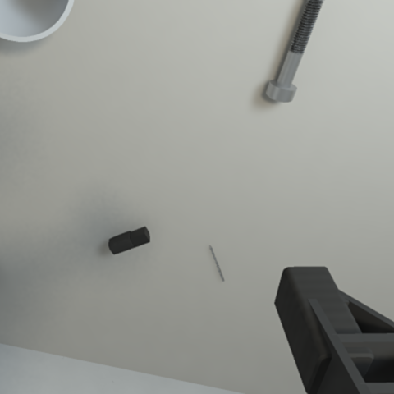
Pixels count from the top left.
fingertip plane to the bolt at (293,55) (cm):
26.2
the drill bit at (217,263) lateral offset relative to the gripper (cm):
right 9.6
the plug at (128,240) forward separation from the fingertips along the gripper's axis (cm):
26.9
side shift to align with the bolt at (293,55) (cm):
right 12.7
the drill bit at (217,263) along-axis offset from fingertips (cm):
28.1
